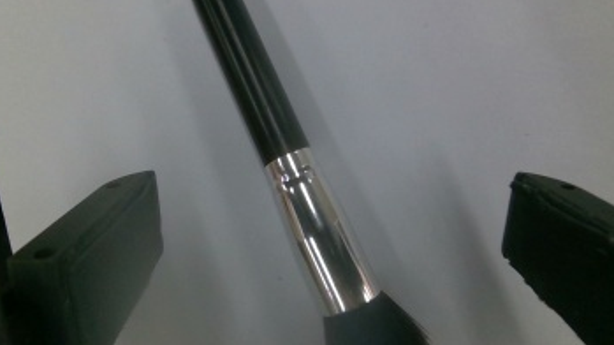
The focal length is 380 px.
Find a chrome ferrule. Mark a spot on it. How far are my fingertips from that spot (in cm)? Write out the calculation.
Where the fingertips would meet: at (326, 183), depth ≈ 11.2 cm
Chrome ferrule: at (329, 254), depth ≈ 11.6 cm
Forward = object depth - fingertip depth = 11.6 - 11.2 = 0.4 cm
Right of the fingertips ≈ 0.1 cm
Down from the fingertips ≈ 2.2 cm
Total distance = √(forward² + right² + down²) = √(0.4² + 0.1² + 2.2²) = 2.2 cm
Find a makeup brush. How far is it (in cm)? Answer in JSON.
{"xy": [375, 340], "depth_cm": 10.7}
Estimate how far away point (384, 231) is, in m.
0.133
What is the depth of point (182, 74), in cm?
14.7
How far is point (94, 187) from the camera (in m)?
0.150
